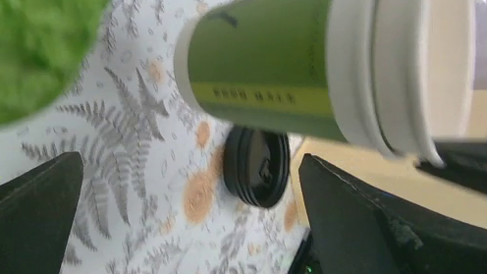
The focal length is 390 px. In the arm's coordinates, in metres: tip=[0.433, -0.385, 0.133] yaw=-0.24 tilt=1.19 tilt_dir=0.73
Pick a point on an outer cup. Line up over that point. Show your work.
Outer cup: at (423, 48)
Where the gripper would land: (34, 148)
Offset right in the image ≈ 0.012 m
Offset up in the image ≈ 0.039 m
Image right, in the arm's axes = (cos(yaw), sin(yaw)) = (cos(-0.24), sin(-0.24)) = (0.971, -0.238)
Image up, in the arm's axes = (-sin(yaw), cos(yaw)) = (0.238, 0.971)
Move = offset right × image right + offset up × image up = 0.012 × (0.971, -0.238) + 0.039 × (0.238, 0.971) = (0.021, 0.035) m
Target = tip + move = (0.433, -0.385) + (0.021, 0.035) = (0.454, -0.350) m
Distance to move = √(0.021² + 0.035²) = 0.041 m
Lined up before the move (within 0.02 m)? 0.041 ≥ 0.02, so no
